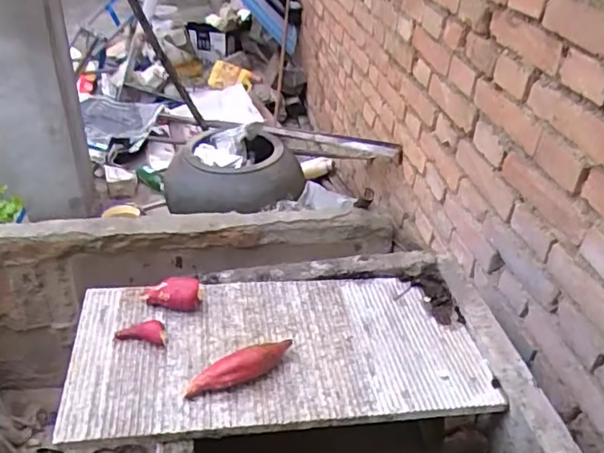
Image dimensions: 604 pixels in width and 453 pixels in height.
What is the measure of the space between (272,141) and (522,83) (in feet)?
3.697

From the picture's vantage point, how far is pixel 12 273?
53.56 inches

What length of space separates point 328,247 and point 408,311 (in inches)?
22.77

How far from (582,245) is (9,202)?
1.768 metres

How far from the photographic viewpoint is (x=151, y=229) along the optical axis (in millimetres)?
1341

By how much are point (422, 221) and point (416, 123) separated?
29.3 cm

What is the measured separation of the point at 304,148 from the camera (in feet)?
6.277

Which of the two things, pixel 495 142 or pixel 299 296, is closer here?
pixel 299 296

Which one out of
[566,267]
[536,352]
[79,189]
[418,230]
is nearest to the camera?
[566,267]

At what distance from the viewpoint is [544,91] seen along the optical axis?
881 millimetres

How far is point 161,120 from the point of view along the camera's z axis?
2805 millimetres

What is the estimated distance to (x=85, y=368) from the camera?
2.522ft

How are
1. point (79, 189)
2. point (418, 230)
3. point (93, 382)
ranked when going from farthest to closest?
point (79, 189)
point (418, 230)
point (93, 382)

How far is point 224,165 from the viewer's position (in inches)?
71.78

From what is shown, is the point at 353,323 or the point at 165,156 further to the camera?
the point at 165,156

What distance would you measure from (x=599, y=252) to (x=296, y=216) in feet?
2.691

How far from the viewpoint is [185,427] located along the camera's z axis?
697 mm

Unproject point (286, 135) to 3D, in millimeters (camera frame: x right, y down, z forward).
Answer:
(-54, -313, 1902)

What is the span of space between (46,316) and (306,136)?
965mm

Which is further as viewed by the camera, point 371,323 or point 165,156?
point 165,156

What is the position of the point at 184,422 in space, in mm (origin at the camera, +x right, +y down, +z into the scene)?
(-148, 248, 699)

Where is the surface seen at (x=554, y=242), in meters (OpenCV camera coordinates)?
(0.390, 0.025, 0.856)

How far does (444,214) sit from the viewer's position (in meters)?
1.249
